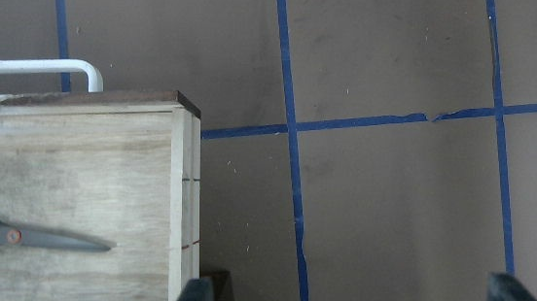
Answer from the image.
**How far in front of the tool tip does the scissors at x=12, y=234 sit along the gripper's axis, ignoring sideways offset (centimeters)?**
Around 21.0cm forward.

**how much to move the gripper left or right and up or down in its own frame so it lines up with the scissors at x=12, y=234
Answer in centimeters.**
It's 26.7cm left and 5.8cm down in the gripper's frame.

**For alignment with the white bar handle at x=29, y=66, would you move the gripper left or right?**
Pretty sure it's left.

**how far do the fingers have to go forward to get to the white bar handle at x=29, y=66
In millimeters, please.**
220mm.

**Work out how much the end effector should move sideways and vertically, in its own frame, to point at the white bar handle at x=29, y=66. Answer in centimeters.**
Go 24.9cm left and 8.3cm up.

